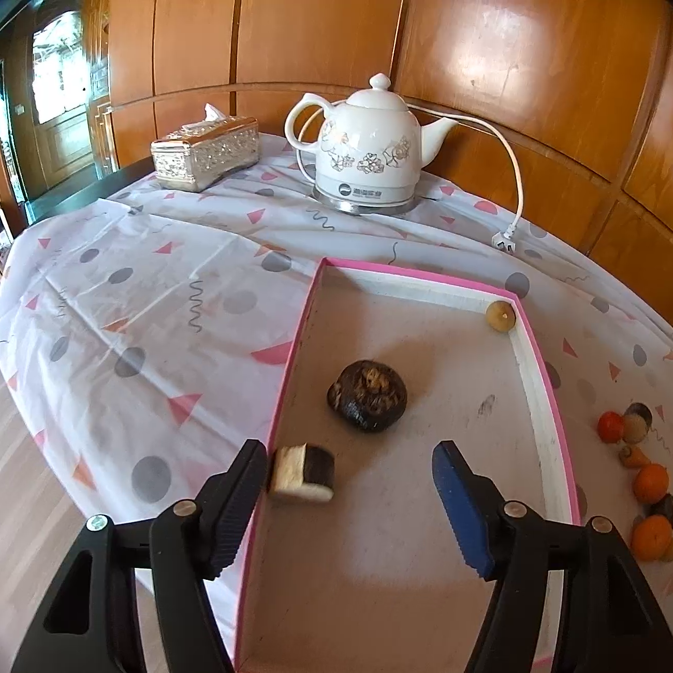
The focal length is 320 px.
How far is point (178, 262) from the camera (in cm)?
29.8
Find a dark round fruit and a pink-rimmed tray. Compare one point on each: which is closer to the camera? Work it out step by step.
Dark round fruit: at (367, 395), depth ~ 18.7 cm
Pink-rimmed tray: at (298, 341), depth ~ 21.2 cm
Depths: 18.7 < 21.2
Closer to the camera: dark round fruit
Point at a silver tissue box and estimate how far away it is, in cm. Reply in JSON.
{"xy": [206, 152], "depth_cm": 38.5}
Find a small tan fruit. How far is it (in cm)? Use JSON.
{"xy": [500, 316], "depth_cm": 26.0}
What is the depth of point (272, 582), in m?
0.14
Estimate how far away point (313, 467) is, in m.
0.15
